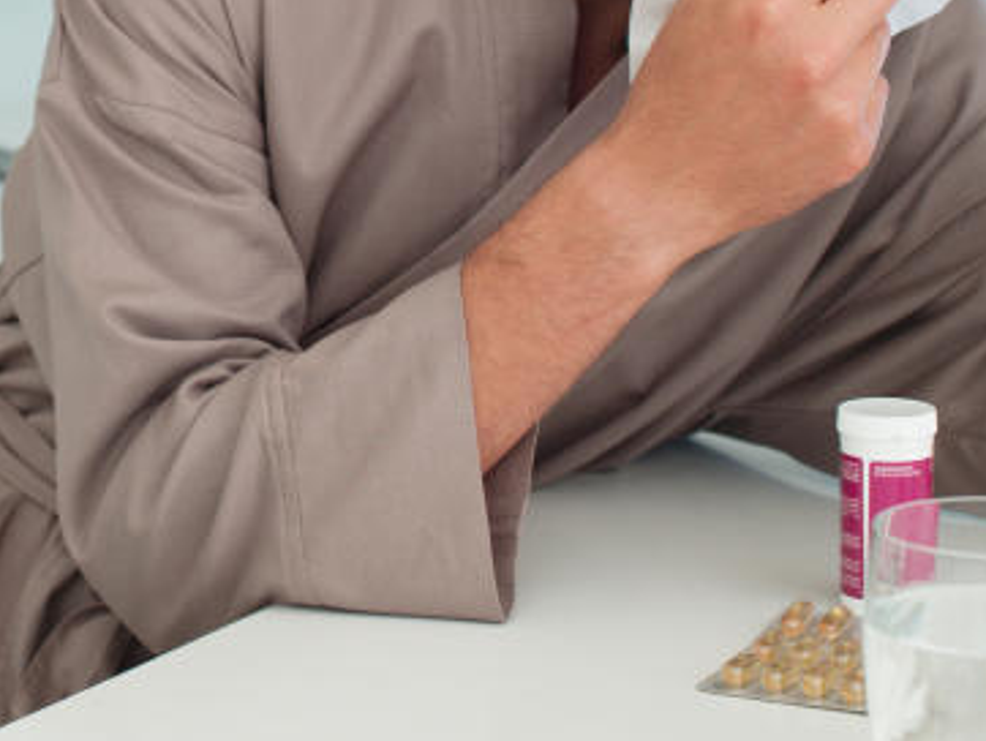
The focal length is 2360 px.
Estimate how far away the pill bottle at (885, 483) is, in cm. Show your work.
Edge pixels: (860, 398), (860, 600)
True size ≈ 8.4 cm
Size in pixels = 600 − 398 = 202 px
Distance from the camera = focal length × true size ÷ size in pixels = 2360 × 8.4 ÷ 202 = 98.1 cm
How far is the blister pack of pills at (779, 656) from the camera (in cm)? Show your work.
Edge pixels: (700, 683), (864, 682)
True size ≈ 6.5 cm
Size in pixels = √((864 − 700)² + (683 − 682)²) = 164 px
Distance from the camera = focal length × true size ÷ size in pixels = 2360 × 6.5 ÷ 164 = 93.5 cm
